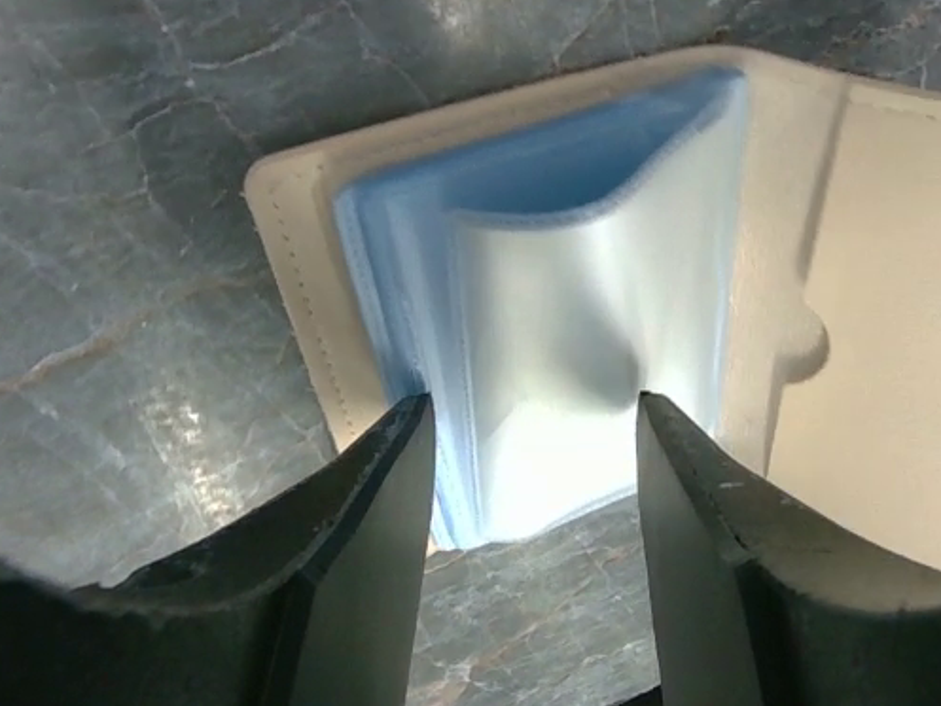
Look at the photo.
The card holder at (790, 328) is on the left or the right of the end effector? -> Right.
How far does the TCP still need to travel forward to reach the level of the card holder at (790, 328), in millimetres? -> 24 mm.
